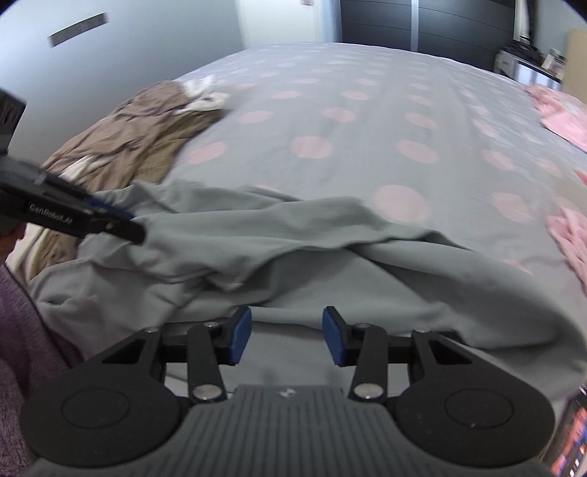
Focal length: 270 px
<question>Compare the depth of the surface at (108, 192) and the surface at (198, 51); which is closer to the camera?</question>
<answer>the surface at (108, 192)</answer>
<question>what depth is the surface at (346, 133) at</question>
<answer>18.0 in</answer>
<question>I need the actual distance from the surface at (387, 36) to the surface at (234, 123), not the on-screen one.</question>
<answer>87.7 in</answer>
<question>Give the depth of the surface at (409, 276) relative to the camera.</question>
<answer>9.0 in</answer>
<question>What's the camera's distance to the surface at (234, 123)?</question>
<answer>20.5 in</answer>
<question>What is the distance between the camera and the surface at (318, 226)?</question>
<answer>9.9 in</answer>
<question>Based on this photo, what's the distance between the surface at (318, 226) and the surface at (108, 192)?</question>
<answer>12.8 in</answer>
